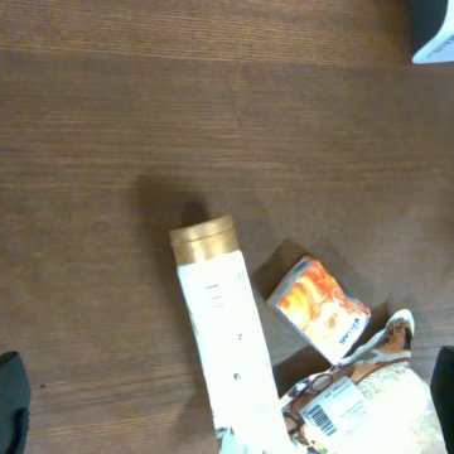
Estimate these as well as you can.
From the camera's view, which side of the gripper, right or left, is the same side the barcode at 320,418 is on?
right
For an arm entering from the left edge of the camera's view, which of the gold cap at 202,241 or the barcode is first in line?
the gold cap
Taking image rows numbered from the bottom, is the row of the barcode minus the row of the gold cap at 202,241 negative or positive?
negative
